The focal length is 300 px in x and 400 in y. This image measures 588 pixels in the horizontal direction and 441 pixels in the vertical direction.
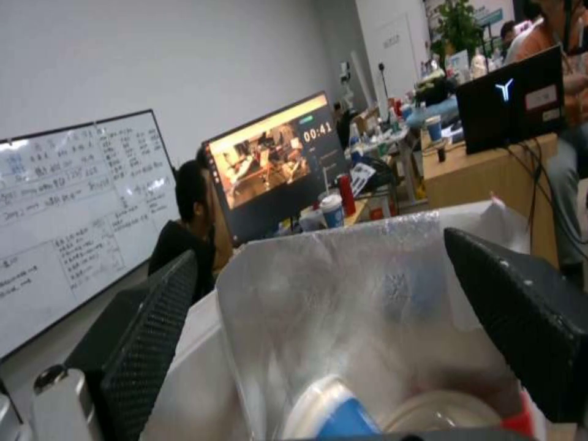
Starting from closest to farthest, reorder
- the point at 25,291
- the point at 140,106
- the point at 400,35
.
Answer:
the point at 25,291 → the point at 140,106 → the point at 400,35

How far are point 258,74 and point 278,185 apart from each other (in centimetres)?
299.0

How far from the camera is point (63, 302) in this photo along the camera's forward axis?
189.8 centimetres

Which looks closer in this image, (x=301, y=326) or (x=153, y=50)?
(x=301, y=326)

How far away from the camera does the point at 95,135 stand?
7.237 ft

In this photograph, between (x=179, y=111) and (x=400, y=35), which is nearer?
(x=179, y=111)

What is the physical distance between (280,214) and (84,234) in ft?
5.07

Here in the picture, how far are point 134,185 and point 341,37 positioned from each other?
431.0 centimetres

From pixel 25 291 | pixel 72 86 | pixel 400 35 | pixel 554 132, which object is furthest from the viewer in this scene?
pixel 400 35

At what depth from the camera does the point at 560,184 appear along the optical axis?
1.17m

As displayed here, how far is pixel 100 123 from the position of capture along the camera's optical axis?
2.24 m

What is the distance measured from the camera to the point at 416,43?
182.12 inches

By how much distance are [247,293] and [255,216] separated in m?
0.93

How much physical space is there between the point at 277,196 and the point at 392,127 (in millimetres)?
1556

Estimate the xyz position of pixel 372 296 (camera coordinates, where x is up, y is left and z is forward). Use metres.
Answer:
(-0.062, -0.091, 0.342)

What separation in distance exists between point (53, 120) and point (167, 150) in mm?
845

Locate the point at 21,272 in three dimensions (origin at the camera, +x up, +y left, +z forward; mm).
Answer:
(-216, 1604, 1749)

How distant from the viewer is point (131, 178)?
2.37m

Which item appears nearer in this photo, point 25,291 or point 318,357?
point 318,357

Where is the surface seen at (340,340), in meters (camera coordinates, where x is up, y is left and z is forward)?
(-0.109, -0.059, 0.371)

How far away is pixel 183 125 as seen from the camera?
9.493ft

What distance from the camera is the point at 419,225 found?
0.992 feet

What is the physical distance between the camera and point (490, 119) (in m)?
1.30
